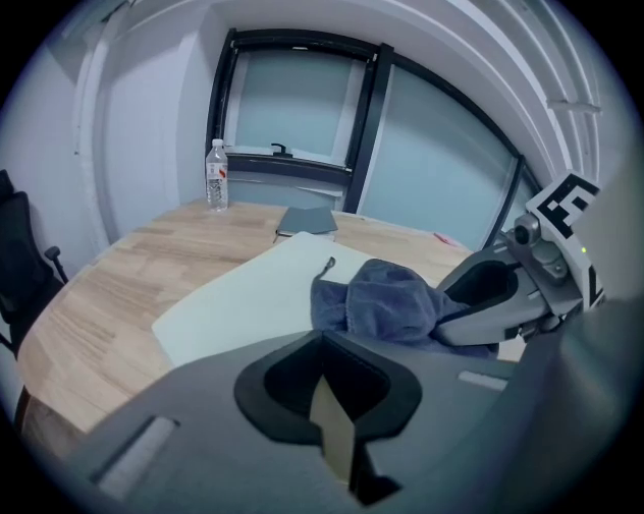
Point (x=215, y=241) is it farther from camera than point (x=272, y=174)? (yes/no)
no
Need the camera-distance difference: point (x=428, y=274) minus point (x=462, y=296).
about 21.7 centimetres
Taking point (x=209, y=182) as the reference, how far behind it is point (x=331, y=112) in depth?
about 32.0 centimetres
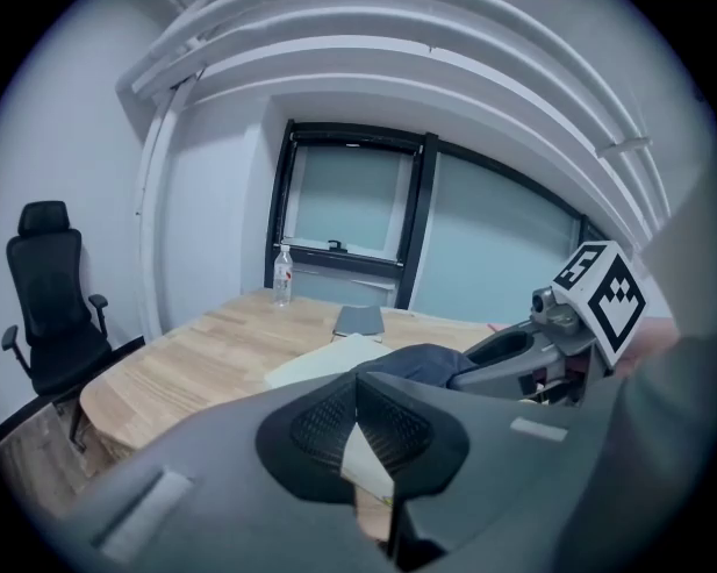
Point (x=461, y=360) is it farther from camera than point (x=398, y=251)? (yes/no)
no
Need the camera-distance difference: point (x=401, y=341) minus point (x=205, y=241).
about -27.5 centimetres
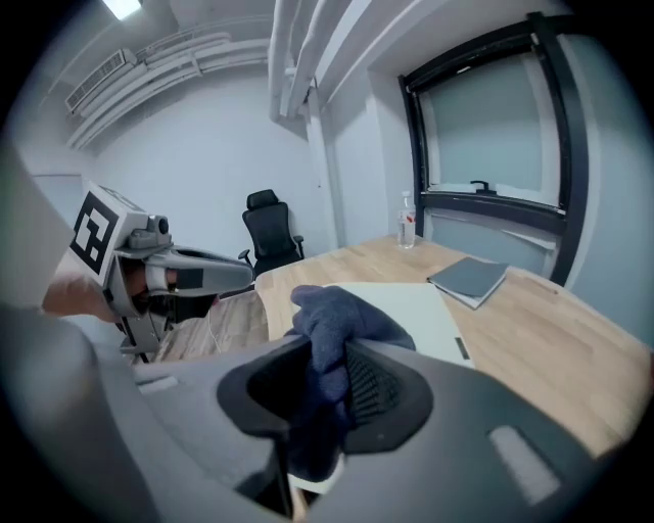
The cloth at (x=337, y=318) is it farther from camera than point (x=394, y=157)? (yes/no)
no
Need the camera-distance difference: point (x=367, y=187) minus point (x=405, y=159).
about 22.3 centimetres
